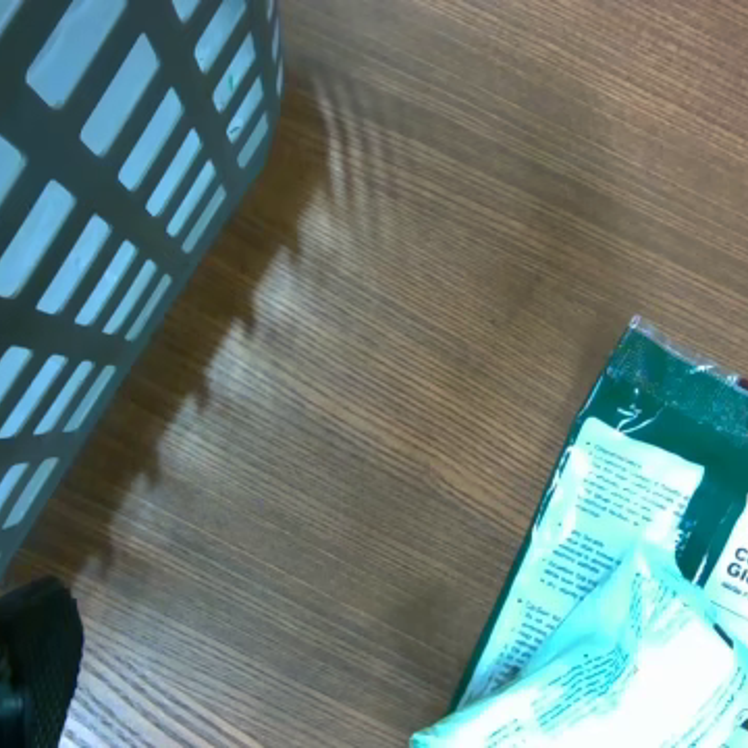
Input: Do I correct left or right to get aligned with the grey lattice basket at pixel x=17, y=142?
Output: left
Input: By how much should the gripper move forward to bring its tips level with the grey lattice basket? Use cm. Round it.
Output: 6
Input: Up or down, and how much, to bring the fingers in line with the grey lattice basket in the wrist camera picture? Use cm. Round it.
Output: up 6
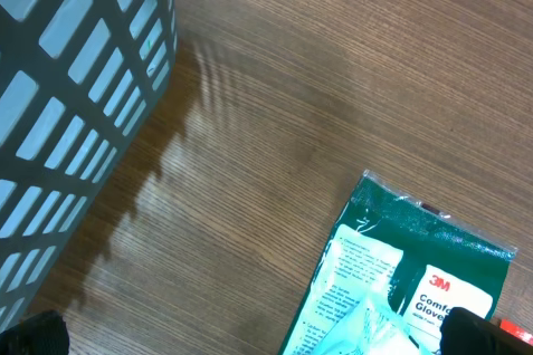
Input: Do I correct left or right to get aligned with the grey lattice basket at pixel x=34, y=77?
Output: left
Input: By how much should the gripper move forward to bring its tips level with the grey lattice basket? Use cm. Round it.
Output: 6
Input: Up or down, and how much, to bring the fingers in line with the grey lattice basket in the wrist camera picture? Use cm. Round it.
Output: up 6
